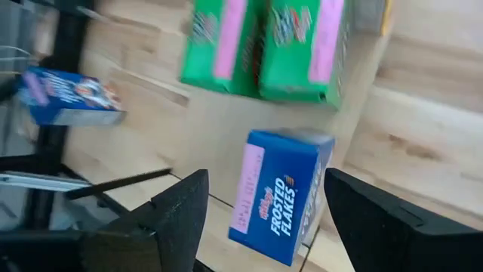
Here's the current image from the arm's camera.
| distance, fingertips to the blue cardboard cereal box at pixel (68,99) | 14 inches. |
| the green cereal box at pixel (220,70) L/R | Left. |
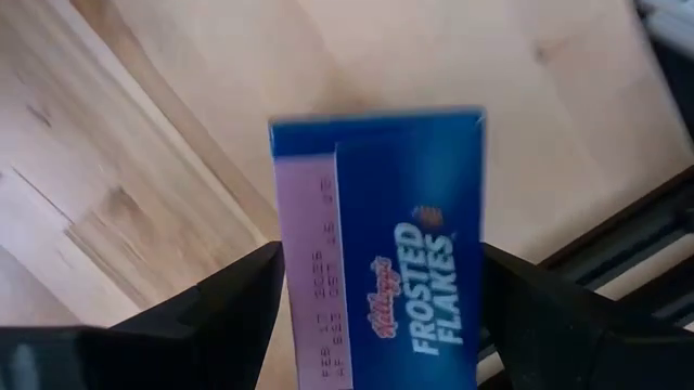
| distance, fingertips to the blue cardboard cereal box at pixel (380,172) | 2 inches. |
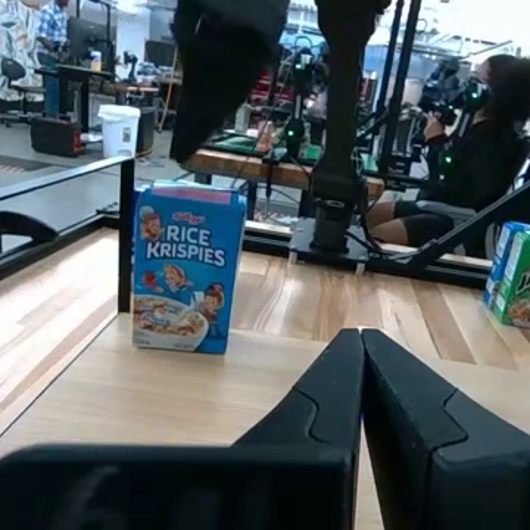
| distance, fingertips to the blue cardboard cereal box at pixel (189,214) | 10 inches. |
